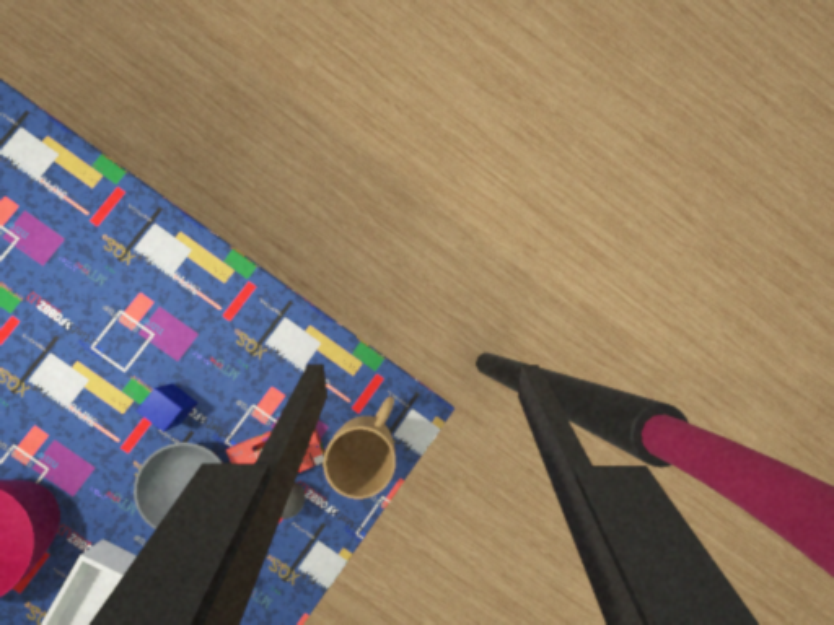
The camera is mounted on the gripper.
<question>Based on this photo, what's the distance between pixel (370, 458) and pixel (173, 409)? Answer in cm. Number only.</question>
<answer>25.5</answer>
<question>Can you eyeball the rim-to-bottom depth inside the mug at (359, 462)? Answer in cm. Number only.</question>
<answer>7.8</answer>
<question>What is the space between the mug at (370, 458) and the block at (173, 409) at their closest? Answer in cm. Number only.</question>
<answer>18.9</answer>
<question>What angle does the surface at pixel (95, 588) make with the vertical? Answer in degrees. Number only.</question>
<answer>90</answer>
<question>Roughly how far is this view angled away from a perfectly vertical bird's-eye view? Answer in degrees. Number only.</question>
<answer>4</answer>
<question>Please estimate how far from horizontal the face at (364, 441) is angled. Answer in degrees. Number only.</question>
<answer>0</answer>
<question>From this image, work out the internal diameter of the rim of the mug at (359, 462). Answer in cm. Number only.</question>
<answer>7.6</answer>
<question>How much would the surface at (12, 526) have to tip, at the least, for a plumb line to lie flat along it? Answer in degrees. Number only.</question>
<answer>90</answer>
